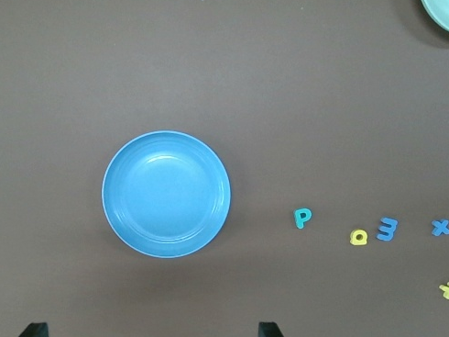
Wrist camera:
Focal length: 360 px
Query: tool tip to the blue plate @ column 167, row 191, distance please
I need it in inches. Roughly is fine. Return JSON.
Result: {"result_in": 16}
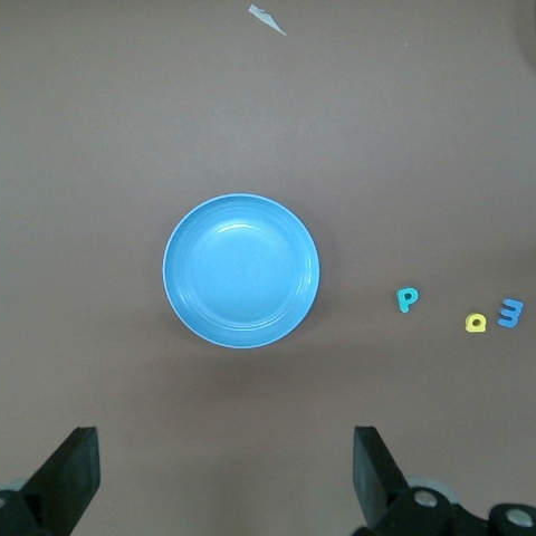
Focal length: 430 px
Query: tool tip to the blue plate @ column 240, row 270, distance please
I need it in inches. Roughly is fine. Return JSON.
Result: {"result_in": 16}
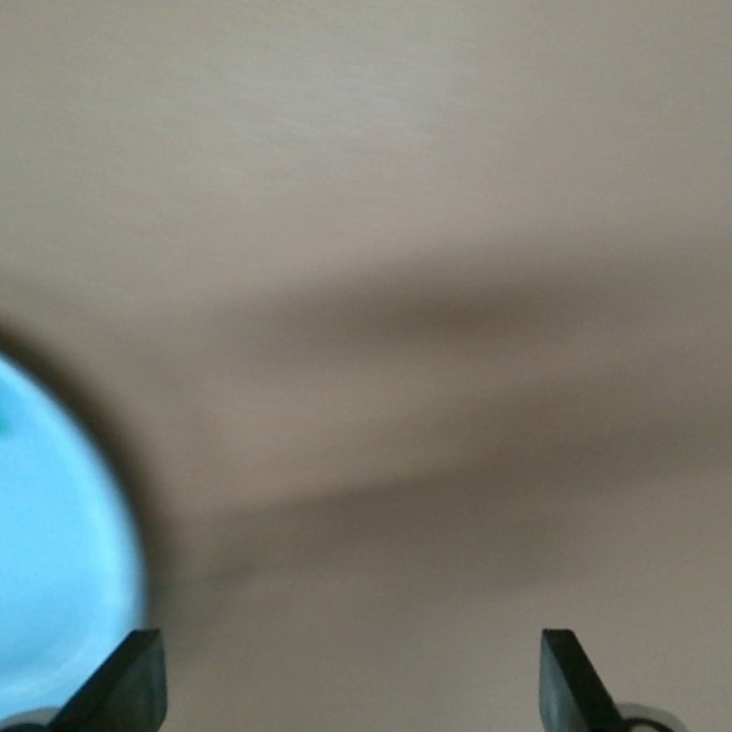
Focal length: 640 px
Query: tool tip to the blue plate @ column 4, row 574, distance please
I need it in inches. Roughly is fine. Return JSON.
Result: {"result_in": 6}
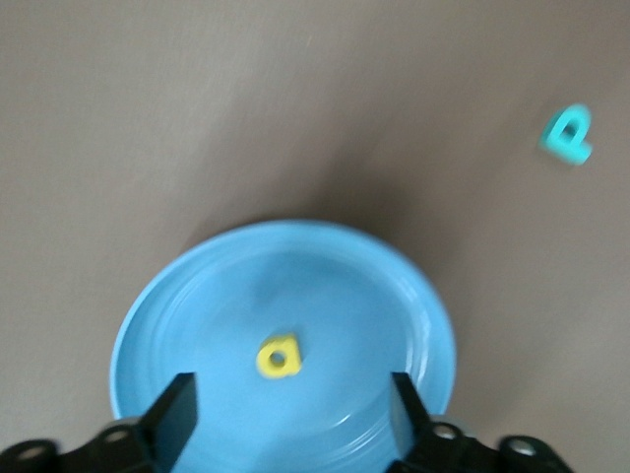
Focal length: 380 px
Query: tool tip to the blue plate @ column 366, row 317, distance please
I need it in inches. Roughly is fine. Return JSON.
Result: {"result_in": 3}
